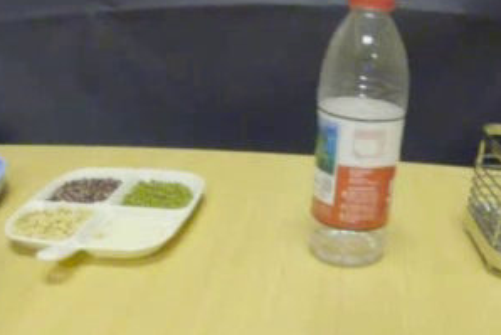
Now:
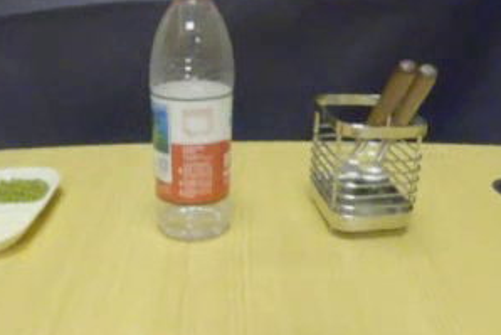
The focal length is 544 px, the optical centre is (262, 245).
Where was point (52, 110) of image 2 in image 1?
[195, 111]
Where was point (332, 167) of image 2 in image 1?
[495, 200]
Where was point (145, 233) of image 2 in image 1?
[296, 253]
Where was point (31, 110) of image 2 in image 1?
[172, 110]
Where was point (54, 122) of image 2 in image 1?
[196, 123]
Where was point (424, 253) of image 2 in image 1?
out of view
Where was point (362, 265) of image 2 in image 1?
out of view
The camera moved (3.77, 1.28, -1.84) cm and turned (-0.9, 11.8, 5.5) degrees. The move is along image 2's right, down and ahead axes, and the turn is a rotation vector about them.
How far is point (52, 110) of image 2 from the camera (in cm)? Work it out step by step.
In image 1: (195, 111)
Lens distortion: too large to triangulate
Estimated depth ≈ 72.3 cm
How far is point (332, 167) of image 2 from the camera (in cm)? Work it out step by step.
In image 1: (495, 200)
Lens distortion: too large to triangulate
Estimated depth ≈ 45.7 cm
